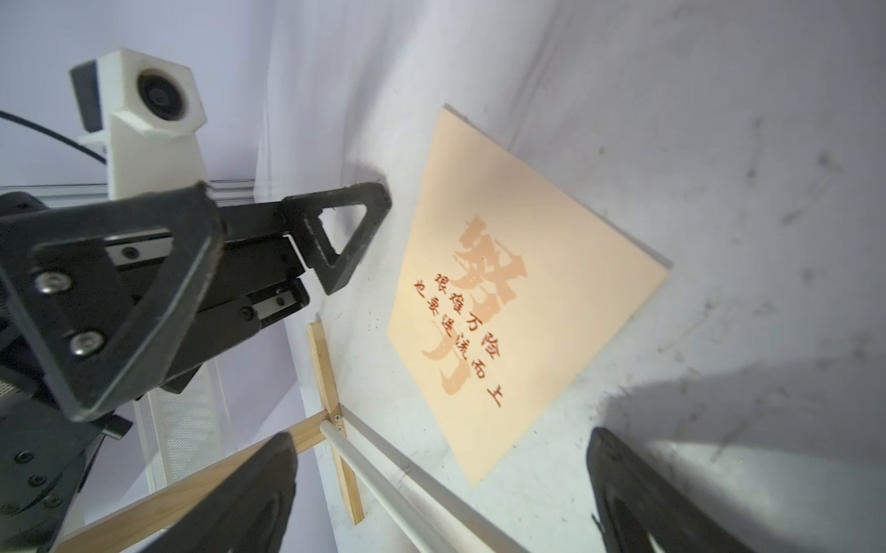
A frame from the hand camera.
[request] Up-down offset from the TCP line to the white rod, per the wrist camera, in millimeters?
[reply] down by 126
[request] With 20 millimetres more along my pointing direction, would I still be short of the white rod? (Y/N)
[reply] Y
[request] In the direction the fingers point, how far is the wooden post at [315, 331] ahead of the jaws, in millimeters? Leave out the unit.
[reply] 228
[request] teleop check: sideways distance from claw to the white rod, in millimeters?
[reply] left by 20
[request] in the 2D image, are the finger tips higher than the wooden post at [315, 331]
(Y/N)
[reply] N
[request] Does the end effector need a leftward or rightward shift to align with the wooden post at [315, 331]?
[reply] left
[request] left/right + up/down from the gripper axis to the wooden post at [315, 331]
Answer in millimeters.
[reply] left by 144, then down by 131
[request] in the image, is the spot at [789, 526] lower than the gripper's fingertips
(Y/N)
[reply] Y
